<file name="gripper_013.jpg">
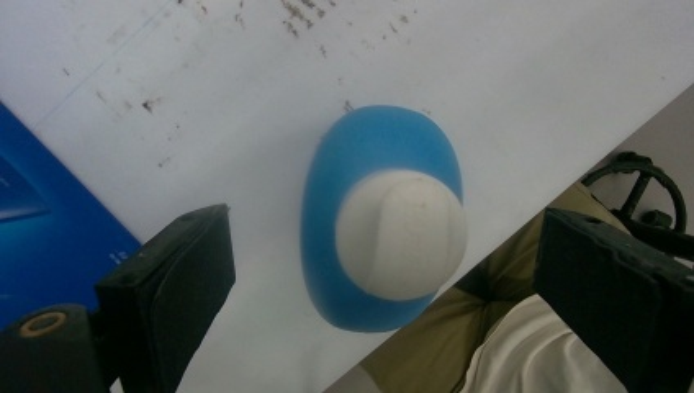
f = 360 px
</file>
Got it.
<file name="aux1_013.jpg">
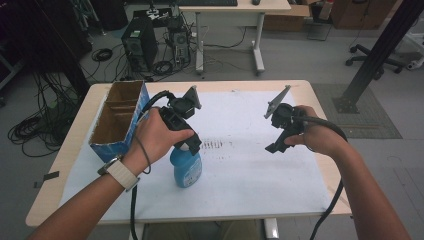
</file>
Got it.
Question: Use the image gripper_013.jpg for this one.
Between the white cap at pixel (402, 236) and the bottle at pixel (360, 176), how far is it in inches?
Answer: 0.9 in

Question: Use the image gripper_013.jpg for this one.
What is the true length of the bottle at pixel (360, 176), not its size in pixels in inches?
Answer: 2.9 in

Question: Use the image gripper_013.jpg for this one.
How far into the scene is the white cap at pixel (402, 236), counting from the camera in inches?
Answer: 3.1 in

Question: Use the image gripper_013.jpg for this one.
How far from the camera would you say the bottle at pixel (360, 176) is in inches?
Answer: 3.6 in

